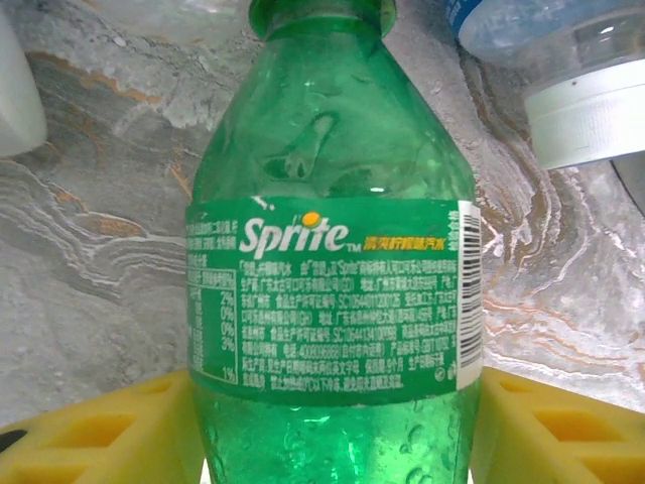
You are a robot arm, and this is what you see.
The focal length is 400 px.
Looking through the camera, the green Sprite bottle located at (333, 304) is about 0.060 meters away.
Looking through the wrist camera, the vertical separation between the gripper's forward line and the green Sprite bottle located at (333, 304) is 0.037 meters up.
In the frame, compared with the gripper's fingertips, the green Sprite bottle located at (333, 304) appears higher.
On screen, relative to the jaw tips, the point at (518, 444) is lower.
